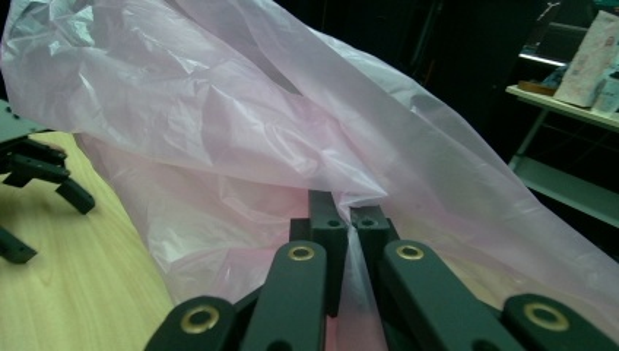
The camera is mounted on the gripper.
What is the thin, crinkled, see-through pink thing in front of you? It looks like a plastic bag.
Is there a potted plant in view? No, there is no potted plant in view.
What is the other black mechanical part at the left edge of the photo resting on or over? It is over the light wood-grain tabletop.
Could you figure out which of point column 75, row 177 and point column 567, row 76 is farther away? Point column 567, row 76.
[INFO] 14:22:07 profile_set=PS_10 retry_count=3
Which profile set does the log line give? PS_10
